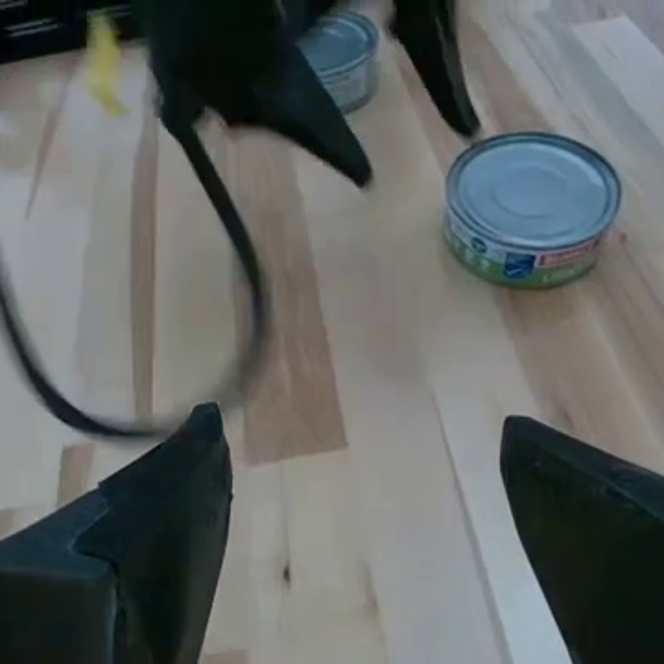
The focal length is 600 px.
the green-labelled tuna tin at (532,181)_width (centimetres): 8.1
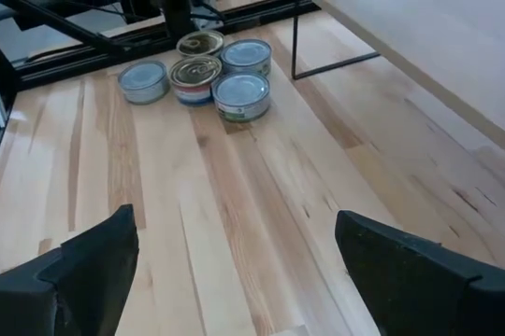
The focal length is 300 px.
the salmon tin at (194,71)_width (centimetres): 7.1
